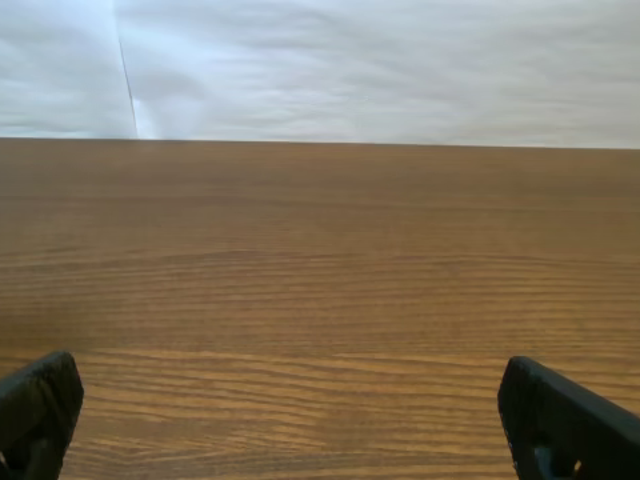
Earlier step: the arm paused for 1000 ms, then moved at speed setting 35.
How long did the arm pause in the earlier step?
1000 ms.
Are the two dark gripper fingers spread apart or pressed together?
Spread apart.
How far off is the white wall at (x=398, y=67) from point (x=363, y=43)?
0.054m.
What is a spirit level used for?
It is used to check whether a surface is perfectly horizontal or vertical.
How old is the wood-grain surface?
The photo can't tell us that.
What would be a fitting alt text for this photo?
A bare brown wood-grain surface in front of a white backdrop, with two dark gripper fingers at the lower corners.
